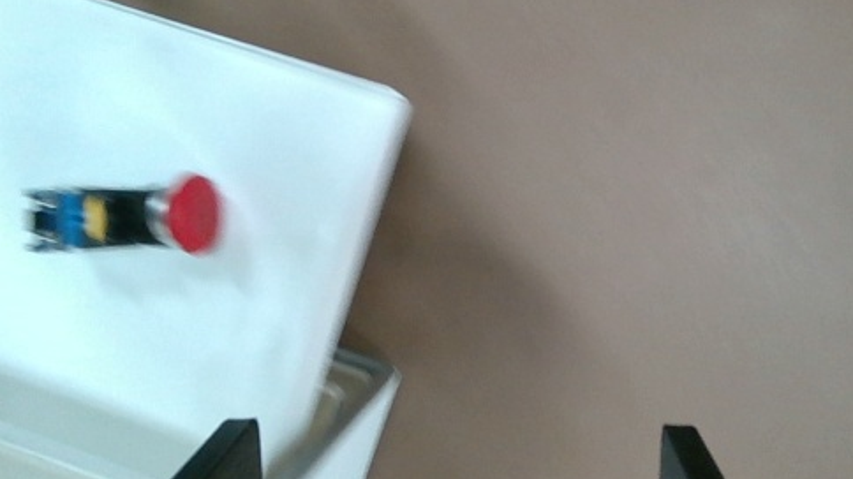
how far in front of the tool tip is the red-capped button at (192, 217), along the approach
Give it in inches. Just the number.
6.4
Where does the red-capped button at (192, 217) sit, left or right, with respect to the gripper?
left
